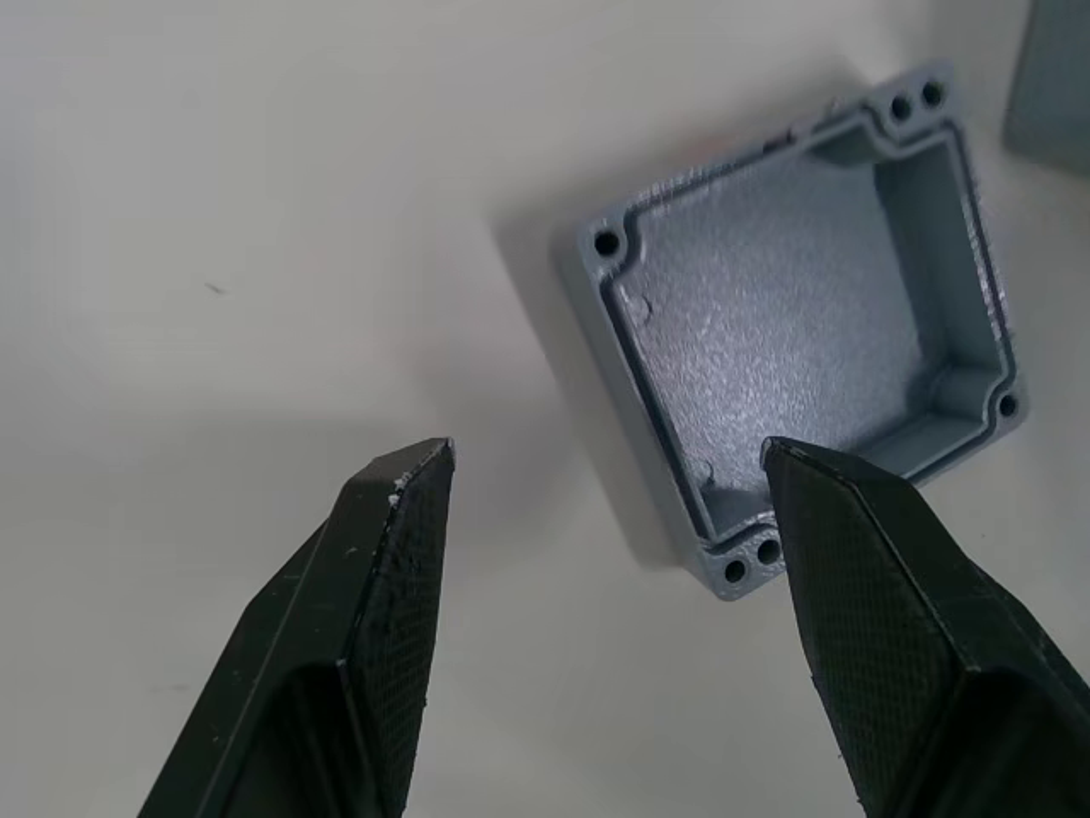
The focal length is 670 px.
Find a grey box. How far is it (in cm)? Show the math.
Position in the image: (801, 288)
Endpoints: (624, 422), (990, 262)
Size in the image = √((990 - 624)² + (422 - 262)²) = 399 px
Real size ≈ 8.1 cm
Distance from the camera = focal length · real size / size in the image = 670 · 8.1 / 399 = 13.6 cm
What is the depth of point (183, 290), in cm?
10.7
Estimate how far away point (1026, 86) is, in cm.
13.9
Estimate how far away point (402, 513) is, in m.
0.07
